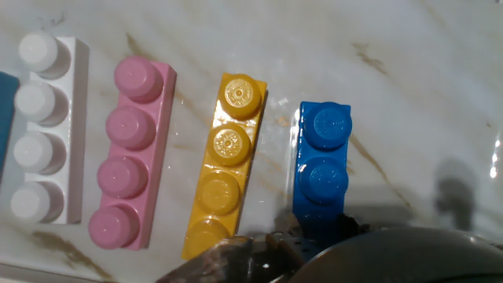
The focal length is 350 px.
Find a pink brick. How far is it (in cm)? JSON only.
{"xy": [130, 170], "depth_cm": 22.2}
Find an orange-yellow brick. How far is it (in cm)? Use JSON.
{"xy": [231, 142], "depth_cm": 22.2}
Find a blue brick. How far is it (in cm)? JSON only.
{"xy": [325, 123], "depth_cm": 19.4}
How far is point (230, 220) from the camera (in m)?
0.236
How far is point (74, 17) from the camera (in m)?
0.266
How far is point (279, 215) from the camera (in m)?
0.256
